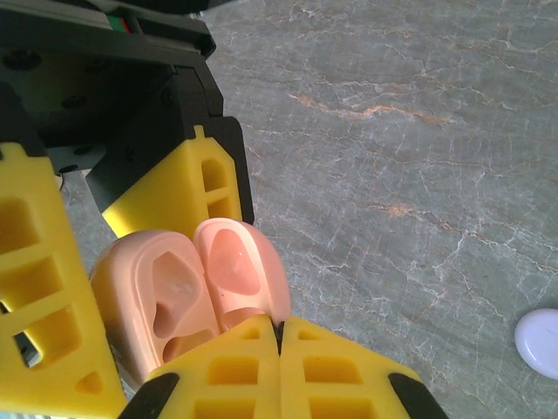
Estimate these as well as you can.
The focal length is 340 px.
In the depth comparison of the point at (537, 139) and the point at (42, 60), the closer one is the point at (42, 60).
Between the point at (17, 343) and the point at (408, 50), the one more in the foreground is the point at (17, 343).
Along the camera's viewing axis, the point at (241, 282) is 9 centimetres out.
